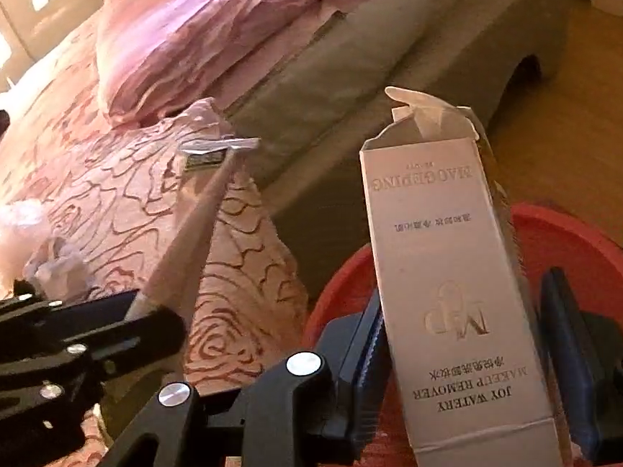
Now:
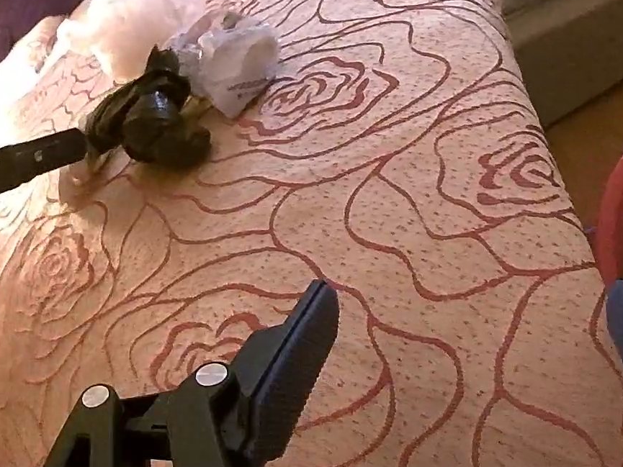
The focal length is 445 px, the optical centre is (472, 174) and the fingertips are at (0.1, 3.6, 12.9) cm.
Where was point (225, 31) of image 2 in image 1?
[53, 259]
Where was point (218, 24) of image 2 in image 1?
[51, 250]
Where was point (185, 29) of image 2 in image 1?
[34, 253]
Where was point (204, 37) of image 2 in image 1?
[42, 267]
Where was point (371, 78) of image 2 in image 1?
[137, 283]
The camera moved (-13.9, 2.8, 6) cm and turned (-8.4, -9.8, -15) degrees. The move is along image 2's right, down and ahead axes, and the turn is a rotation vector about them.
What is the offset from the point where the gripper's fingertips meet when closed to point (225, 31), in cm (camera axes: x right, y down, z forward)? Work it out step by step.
Match in image 1: (53, 259)
Lens distortion: too large to triangulate
Depth by eye ≈ 19.6 cm
Right of the camera ≈ -12.8 cm
Down from the camera ≈ -7.5 cm
From the fingertips = (right, down, depth) − fingertips = (-12.8, -7.5, 19.6) − (0.1, 3.6, 12.9) = (-12.9, -11.1, 6.7) cm
Would closing now pinch that exact spot? no
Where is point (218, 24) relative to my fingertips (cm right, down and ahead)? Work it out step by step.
Match in image 1: (51, 250)
Lens distortion: too large to triangulate
Depth by eye ≈ 21.7 cm
Right of the camera ≈ -14.8 cm
Down from the camera ≈ -8.7 cm
From the fingertips = (right, down, depth) − fingertips = (-14.8, -8.7, 21.7) − (0.1, 3.6, 12.9) = (-14.9, -12.3, 8.8) cm
Would closing now pinch that exact spot? no
